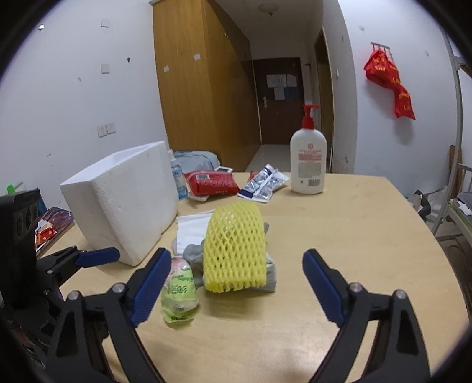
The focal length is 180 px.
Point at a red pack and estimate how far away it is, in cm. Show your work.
Location: (203, 182)
Opposite edges: (188, 184), (234, 181)
Size in pixels = √((234 - 188)² + (184 - 181)²) = 46 px
Real size ≈ 10.8 cm
Depth = focal length · real size / size in pixels = 180 · 10.8 / 46 = 42.3 cm
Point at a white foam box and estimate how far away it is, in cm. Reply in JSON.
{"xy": [121, 201], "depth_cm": 22.6}
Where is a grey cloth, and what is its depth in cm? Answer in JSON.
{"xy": [191, 160], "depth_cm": 158.5}
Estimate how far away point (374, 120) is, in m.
1.061
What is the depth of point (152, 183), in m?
0.291
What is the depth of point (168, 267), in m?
0.108
